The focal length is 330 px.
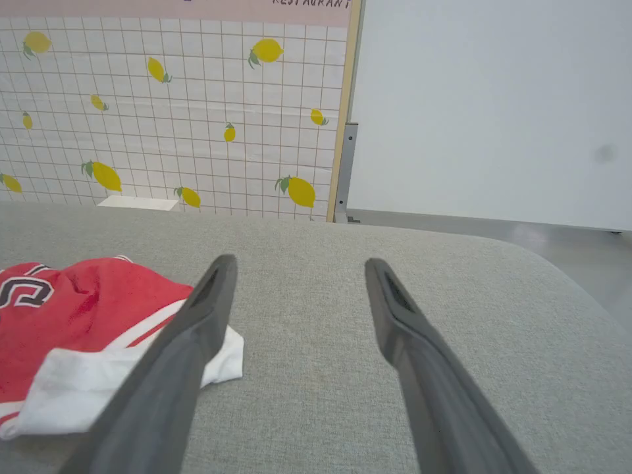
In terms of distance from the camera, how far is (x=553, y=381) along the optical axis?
27.1cm

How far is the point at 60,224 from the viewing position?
38.3 centimetres

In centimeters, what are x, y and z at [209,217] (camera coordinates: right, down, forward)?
(-14.8, -2.7, 44.4)

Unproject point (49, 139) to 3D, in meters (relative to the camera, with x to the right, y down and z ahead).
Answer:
(-0.788, -0.291, 0.882)

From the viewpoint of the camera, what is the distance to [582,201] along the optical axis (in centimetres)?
116.9

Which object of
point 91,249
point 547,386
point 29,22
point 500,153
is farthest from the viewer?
point 500,153

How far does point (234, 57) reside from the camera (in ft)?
2.584

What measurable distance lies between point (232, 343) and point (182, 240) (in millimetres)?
180

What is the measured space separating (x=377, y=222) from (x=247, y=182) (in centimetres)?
52.1

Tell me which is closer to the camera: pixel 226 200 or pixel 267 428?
pixel 267 428

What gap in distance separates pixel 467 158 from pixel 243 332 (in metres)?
1.060

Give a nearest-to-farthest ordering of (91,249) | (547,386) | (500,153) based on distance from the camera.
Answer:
(547,386)
(91,249)
(500,153)

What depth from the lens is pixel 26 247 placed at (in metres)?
0.330

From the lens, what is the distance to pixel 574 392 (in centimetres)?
26.6

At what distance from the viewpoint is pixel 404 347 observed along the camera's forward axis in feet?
0.262

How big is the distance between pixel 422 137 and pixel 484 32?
1.039 feet

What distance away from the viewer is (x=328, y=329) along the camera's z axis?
28.1 cm

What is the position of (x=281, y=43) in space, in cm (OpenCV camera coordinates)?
(-8.3, -46.9, 77.4)

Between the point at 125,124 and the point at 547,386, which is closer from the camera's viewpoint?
the point at 547,386

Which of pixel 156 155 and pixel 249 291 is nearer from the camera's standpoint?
pixel 249 291

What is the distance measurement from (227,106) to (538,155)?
985mm

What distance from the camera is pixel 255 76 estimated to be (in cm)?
81.0

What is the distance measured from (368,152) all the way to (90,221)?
88.2 centimetres
